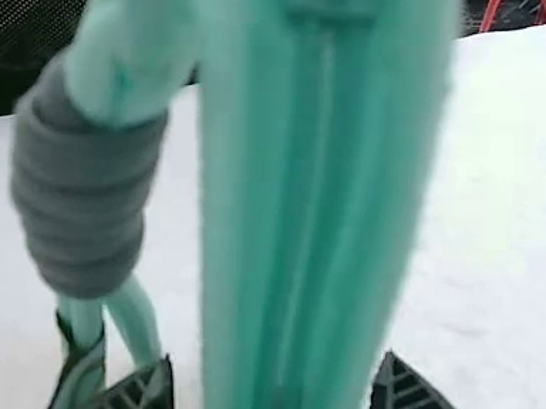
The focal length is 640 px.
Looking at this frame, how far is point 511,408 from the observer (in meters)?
0.25

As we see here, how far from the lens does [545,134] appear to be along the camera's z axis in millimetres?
393

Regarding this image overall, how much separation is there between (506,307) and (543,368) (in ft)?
0.11

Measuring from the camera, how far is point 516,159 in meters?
0.38

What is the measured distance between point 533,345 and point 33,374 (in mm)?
214

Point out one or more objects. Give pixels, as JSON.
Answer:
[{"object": "pouch", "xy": [324, 193]}]

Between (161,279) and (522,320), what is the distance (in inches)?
6.48

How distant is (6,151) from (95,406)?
1.133ft

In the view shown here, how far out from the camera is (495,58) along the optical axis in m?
0.46

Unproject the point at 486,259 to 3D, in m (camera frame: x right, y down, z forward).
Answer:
(0.101, 0.026, 0.316)

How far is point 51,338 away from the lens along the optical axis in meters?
0.29

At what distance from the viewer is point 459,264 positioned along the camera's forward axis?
31.4 cm

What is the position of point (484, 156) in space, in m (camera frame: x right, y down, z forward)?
(0.118, -0.026, 0.379)

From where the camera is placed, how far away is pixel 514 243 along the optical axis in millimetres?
324

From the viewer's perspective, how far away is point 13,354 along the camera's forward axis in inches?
11.04
